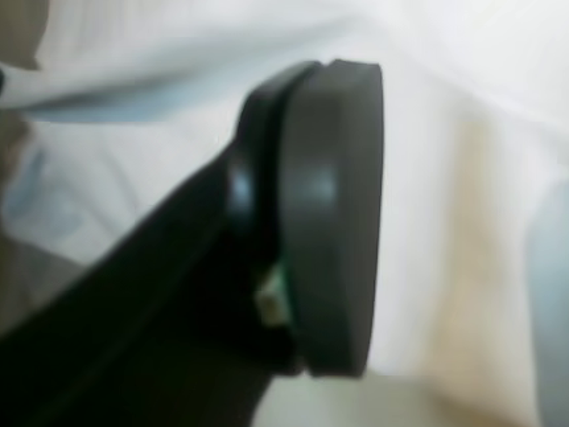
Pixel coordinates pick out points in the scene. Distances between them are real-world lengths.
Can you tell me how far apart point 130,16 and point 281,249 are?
0.36 m

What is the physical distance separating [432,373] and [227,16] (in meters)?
0.19

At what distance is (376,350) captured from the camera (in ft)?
0.73

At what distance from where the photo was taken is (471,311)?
0.618 feet

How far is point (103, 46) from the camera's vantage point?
452 millimetres

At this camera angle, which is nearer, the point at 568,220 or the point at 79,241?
the point at 568,220

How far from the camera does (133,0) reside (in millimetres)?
424

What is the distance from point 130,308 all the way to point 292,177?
2.3cm

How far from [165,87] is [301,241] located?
297mm

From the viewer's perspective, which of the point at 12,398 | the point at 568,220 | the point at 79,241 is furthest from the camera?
the point at 79,241

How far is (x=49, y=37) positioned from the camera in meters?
0.57

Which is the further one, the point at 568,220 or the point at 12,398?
the point at 568,220

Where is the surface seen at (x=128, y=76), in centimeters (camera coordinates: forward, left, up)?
(41.0, 7.8, 7.3)

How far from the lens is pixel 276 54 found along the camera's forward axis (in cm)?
28.2

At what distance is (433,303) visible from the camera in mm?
202

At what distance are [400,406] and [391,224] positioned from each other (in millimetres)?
53

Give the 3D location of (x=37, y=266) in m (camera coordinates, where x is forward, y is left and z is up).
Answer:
(0.550, 0.159, -0.034)

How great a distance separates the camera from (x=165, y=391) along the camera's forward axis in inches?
3.06

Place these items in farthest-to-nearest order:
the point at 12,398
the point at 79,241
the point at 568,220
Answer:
the point at 79,241
the point at 568,220
the point at 12,398

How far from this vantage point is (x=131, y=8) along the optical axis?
1.403ft

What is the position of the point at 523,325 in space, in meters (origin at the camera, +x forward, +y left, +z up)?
(0.172, -0.058, -0.028)

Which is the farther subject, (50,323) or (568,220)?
(568,220)
